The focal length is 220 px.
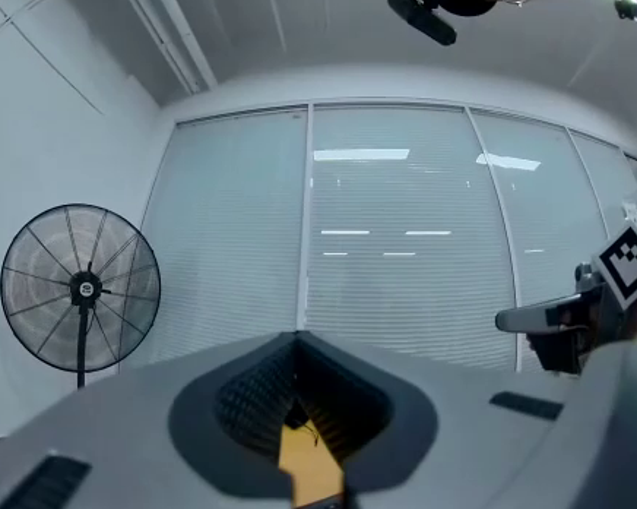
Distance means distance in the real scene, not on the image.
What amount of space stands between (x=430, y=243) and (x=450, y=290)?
23.5 centimetres

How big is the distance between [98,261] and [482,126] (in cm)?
223.3

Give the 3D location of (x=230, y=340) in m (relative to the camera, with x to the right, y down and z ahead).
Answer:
(-0.400, 0.406, 0.952)

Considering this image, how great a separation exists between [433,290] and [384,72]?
1.429m

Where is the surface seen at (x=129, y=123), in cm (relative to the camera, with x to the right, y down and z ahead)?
(-120.9, -82.4, 96.0)

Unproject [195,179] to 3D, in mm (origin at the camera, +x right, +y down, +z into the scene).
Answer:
(-725, -437, 1124)

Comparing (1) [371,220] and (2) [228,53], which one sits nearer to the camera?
(1) [371,220]

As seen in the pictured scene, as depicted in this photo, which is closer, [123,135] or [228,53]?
[123,135]

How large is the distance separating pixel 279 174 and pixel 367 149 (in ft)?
1.638

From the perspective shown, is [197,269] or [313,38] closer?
[197,269]

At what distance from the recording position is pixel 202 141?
1.178 m

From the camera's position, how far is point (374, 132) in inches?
44.73

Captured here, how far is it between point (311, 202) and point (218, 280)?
1.972 ft

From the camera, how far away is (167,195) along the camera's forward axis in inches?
43.74

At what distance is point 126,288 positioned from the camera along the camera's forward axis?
81.1 centimetres

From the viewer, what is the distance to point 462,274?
97.0 centimetres

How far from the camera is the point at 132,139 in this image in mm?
1009

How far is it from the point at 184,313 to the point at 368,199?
1083 millimetres

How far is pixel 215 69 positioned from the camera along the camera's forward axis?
4.214 feet

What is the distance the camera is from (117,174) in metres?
0.936

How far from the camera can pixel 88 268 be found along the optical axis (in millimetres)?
658
